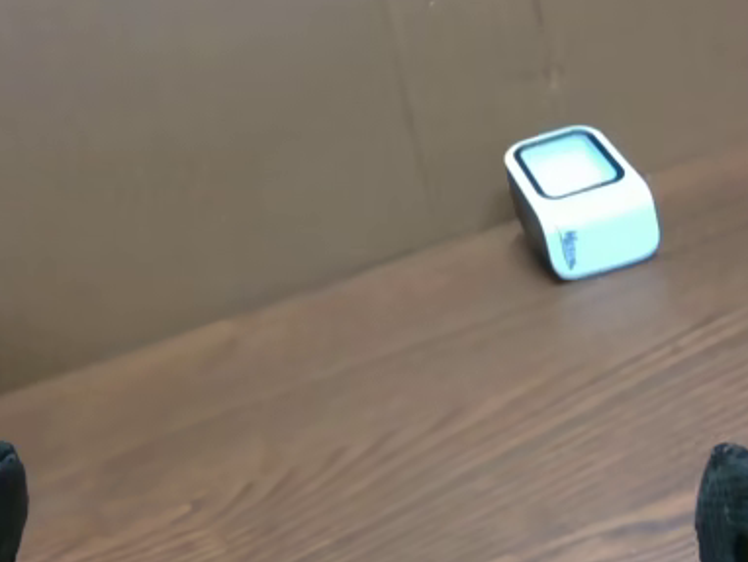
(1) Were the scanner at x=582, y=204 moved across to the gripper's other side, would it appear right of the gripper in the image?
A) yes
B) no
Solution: B) no
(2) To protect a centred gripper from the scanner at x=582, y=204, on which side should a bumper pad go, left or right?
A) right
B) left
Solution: A) right
